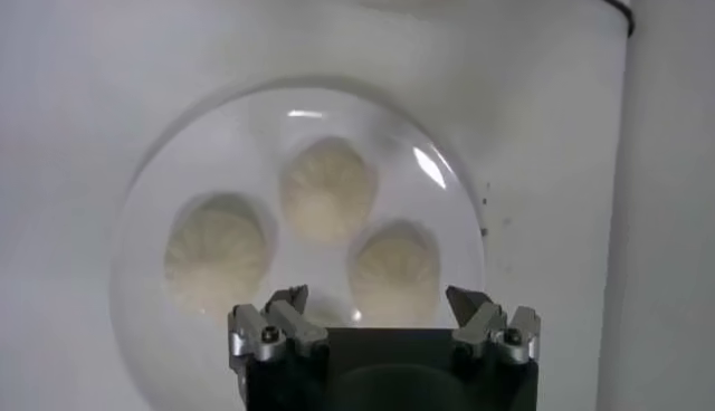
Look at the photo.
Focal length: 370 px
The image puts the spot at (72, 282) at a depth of 0.299 meters.
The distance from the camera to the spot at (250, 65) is 0.332 meters.
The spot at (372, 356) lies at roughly 0.144 meters from the camera.
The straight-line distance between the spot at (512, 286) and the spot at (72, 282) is 0.397 meters.
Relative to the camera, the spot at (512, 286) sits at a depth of 0.375 meters.
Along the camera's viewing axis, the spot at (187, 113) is 0.320 meters out.
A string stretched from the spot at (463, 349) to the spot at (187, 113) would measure 0.294 meters.
